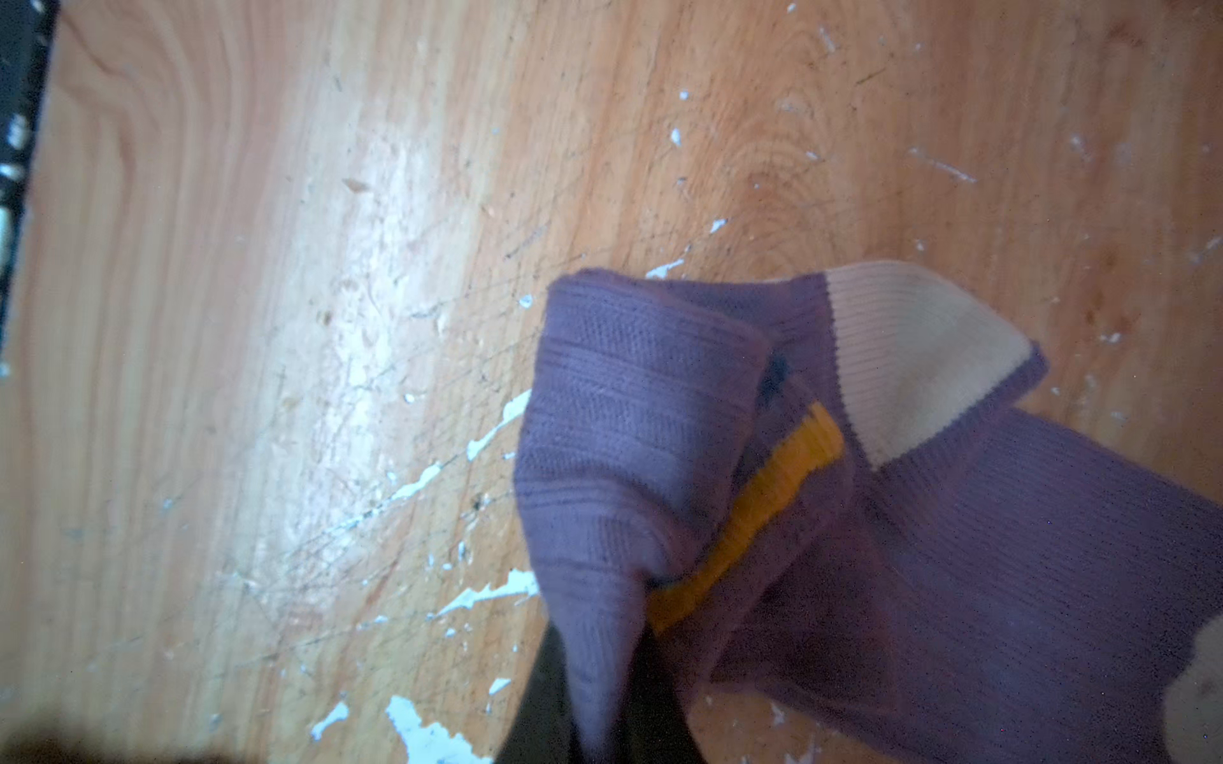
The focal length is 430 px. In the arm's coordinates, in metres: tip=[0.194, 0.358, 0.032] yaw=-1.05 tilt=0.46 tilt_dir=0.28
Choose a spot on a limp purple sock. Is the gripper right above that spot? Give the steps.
Limp purple sock: at (992, 562)
Where the gripper would land: (592, 614)
Error right in the image ≈ 0.114 m
Error up in the image ≈ -0.002 m
Image right, in the arm's axes = (cos(yaw), sin(yaw)) = (cos(-1.05), sin(-1.05)) = (0.498, -0.867)
Image up, in the arm's axes = (-sin(yaw), cos(yaw)) = (0.867, 0.498)
Move = error right × image right + error up × image up = 0.114 × (0.498, -0.867) + (-0.002) × (0.867, 0.498) = (0.055, -0.100) m
New position = tip + move = (0.194, 0.358) + (0.055, -0.100) = (0.249, 0.258) m
Length of the move = √(0.055² + (-0.100)²) = 0.114 m
Lined up (within 0.02 m)? 0.114 ≥ 0.02, so no
